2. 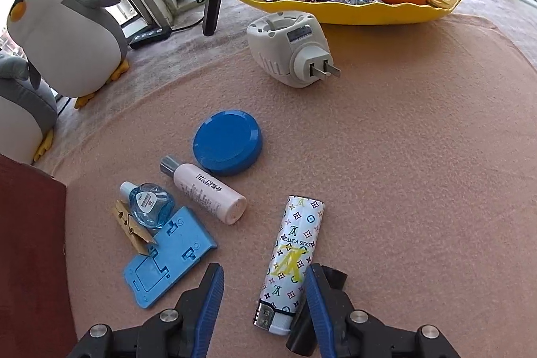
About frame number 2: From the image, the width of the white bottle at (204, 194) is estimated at two centimetres.
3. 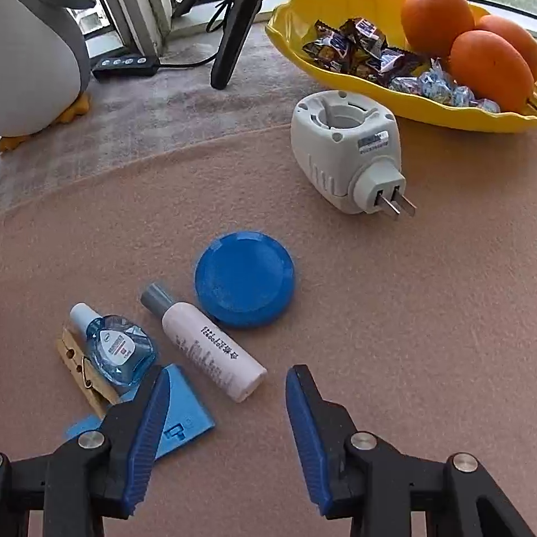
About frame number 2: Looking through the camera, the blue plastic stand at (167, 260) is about sixteen centimetres away.
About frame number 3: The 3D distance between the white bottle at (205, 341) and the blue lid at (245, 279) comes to four centimetres.
